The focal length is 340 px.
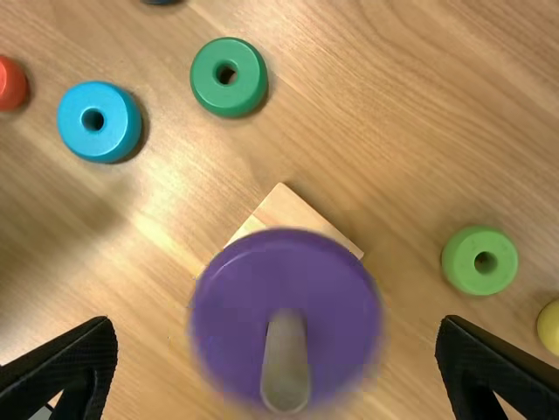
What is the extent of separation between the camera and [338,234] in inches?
10.04

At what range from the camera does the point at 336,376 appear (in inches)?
5.52

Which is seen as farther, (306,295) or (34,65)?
(34,65)

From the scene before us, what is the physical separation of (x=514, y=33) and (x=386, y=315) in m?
0.239

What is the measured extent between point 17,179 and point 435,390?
392 millimetres

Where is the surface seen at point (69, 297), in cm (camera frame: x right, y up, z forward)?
(-17.5, -7.4, 28.8)

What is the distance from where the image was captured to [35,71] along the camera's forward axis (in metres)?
0.275

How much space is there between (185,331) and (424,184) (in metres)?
0.230

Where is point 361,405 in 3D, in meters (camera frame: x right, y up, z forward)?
(0.073, -0.164, 0.284)

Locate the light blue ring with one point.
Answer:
(119, 131)

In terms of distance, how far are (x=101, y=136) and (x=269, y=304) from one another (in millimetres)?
199

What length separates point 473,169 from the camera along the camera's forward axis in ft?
0.868

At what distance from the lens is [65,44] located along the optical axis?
27.2 centimetres

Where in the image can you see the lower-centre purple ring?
(229, 306)

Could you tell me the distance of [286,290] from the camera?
136 millimetres

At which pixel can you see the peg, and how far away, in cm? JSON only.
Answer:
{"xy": [286, 368], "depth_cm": 10.0}

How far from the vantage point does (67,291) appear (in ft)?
0.943

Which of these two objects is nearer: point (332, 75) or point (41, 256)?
point (332, 75)

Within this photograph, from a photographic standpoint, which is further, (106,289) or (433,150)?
(106,289)

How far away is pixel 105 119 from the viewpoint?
0.255m
